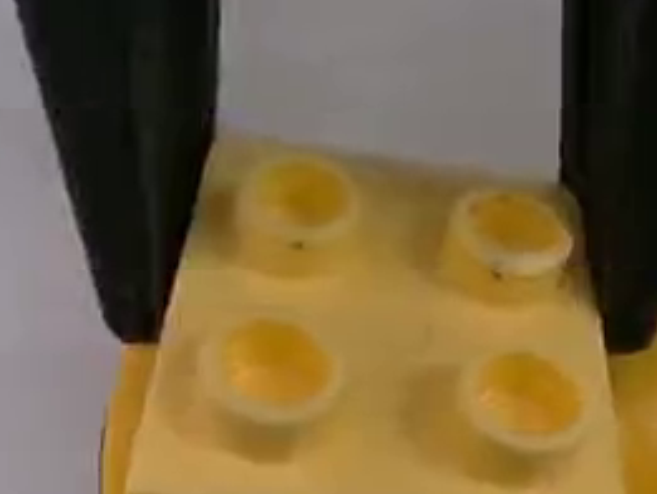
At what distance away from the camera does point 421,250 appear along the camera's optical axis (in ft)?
0.259

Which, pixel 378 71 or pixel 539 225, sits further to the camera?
pixel 378 71

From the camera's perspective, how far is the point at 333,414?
69 mm

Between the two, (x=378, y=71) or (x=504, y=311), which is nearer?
(x=504, y=311)

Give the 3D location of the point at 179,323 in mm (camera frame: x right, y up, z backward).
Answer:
(-11, -6, -73)

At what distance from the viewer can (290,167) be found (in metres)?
0.081

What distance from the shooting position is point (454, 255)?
0.077 m

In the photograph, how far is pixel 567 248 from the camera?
7.7cm

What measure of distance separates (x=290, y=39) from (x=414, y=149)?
1.38 inches

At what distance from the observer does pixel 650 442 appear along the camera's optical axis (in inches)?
3.24

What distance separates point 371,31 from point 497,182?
3.88 inches

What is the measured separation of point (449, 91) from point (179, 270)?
9.6 centimetres

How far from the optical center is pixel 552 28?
17.1 cm

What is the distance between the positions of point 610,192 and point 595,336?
0.037 ft

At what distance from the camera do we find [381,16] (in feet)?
0.582

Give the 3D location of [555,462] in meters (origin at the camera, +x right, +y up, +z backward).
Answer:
(0.016, -0.015, -0.066)

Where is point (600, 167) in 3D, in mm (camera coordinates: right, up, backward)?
(21, 6, -73)

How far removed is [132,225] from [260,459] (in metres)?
0.020

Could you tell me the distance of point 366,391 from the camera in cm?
7.1

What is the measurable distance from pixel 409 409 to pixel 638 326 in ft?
0.068
